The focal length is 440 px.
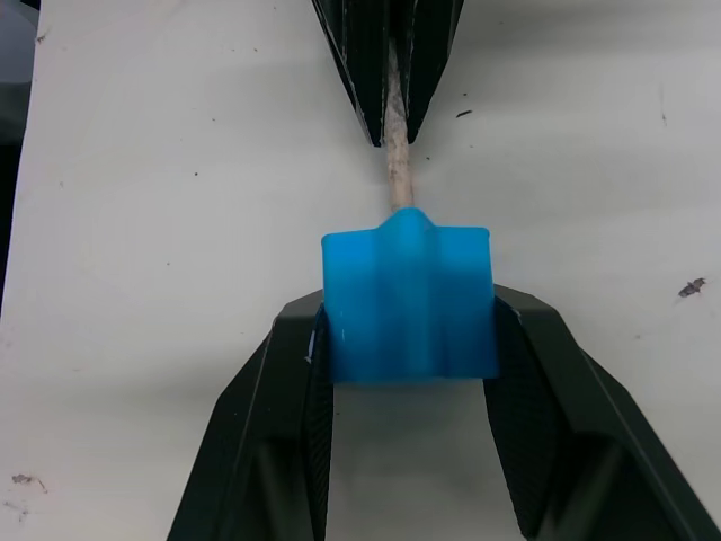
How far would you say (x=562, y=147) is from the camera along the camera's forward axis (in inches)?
4.17

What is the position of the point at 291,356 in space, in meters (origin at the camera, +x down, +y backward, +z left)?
(0.014, -0.067, 0.011)

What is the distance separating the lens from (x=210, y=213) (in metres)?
0.104

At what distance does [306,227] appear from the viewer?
0.102 m

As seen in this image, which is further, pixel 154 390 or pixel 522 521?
pixel 154 390

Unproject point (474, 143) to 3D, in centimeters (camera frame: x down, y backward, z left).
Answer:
(-2.9, -10.6, -2.8)

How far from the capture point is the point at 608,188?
0.103m

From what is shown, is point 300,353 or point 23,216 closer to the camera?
point 300,353

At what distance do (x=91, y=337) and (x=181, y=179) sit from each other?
0.041m

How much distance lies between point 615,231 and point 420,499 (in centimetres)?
7.2

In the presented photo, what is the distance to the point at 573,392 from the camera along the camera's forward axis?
6.1 cm

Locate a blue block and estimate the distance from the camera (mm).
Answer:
(408, 298), 76 mm

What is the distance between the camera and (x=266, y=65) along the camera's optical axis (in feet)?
0.373

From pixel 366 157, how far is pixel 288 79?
0.030 meters

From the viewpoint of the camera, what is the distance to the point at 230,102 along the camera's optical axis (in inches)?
4.40

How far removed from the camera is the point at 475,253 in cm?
8.2

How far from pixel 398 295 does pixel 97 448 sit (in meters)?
0.070
